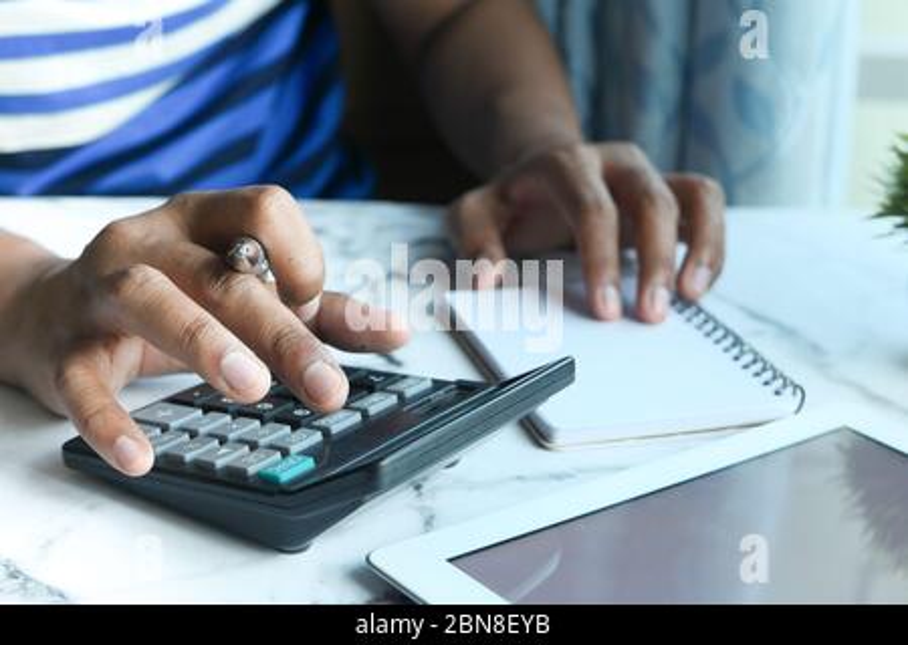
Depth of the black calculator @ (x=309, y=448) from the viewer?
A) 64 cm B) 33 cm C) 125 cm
A

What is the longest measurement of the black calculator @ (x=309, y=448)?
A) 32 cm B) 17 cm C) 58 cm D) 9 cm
B

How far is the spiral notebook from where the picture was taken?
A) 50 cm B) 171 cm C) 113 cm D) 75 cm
D

